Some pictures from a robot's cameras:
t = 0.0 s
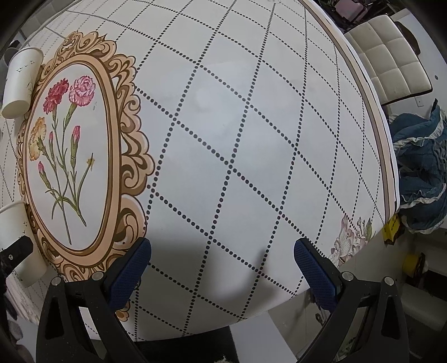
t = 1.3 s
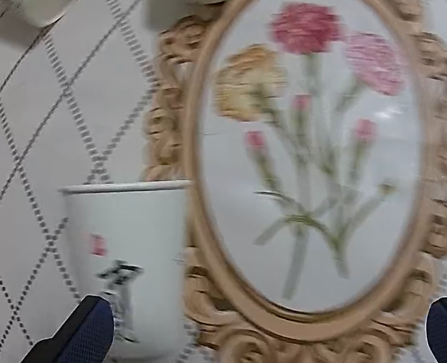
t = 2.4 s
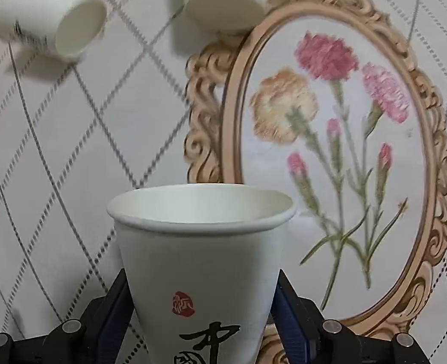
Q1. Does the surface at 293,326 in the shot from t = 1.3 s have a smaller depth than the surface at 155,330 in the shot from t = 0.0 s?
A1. no

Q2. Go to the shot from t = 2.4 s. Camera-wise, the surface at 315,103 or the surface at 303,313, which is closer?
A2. surface at 303,313

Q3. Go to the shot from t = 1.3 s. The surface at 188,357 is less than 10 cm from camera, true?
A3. no

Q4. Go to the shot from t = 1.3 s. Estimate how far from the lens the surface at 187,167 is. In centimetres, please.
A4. 23.2

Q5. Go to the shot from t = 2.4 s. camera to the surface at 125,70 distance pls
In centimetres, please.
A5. 17.2

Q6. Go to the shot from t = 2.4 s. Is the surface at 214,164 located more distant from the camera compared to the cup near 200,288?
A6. yes

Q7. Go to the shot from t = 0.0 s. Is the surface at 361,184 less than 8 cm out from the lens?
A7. no

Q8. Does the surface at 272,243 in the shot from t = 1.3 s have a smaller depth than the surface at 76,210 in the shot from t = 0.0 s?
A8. no

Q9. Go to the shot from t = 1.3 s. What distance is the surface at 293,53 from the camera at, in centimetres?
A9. 23.5

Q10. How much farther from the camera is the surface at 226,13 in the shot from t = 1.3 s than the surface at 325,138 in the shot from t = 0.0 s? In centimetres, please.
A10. 8.5

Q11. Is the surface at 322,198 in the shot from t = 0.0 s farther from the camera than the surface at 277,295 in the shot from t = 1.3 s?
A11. no

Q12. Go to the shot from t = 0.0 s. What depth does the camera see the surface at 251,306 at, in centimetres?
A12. 15.4

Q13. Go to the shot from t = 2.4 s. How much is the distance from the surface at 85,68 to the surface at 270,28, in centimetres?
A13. 14.5

